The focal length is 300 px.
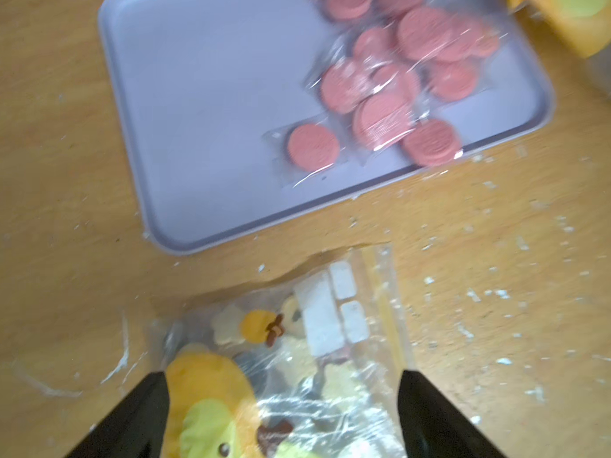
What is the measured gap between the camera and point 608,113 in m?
0.306

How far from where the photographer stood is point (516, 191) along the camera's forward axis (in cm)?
28.6

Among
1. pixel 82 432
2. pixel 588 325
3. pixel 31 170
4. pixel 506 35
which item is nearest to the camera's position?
pixel 82 432

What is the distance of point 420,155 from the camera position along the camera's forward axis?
26.5 cm

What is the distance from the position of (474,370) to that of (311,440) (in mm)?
146

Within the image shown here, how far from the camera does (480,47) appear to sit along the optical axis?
288mm

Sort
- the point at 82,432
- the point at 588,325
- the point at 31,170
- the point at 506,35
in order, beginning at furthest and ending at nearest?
the point at 506,35 → the point at 588,325 → the point at 31,170 → the point at 82,432

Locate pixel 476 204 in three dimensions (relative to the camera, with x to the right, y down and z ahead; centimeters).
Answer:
(15.0, -2.1, 28.1)

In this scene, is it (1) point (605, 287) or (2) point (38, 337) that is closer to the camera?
(2) point (38, 337)

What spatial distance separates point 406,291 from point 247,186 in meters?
0.161

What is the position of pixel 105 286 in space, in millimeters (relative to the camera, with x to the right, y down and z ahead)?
(-173, 46, 243)

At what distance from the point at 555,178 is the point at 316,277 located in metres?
0.235

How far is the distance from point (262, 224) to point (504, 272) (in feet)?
0.688

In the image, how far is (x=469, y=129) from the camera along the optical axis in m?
0.291

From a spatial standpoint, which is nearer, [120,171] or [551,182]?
[120,171]

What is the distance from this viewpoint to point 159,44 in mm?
276

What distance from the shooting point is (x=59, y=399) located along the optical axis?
0.228 metres

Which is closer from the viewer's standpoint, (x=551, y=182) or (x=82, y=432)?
(x=82, y=432)

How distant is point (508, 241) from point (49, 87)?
0.448m

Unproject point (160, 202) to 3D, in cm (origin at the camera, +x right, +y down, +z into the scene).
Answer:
(-13.0, -2.2, 25.3)

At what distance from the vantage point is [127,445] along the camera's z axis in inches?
2.71

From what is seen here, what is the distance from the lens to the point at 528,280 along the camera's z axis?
0.274m

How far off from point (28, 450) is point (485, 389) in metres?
0.367
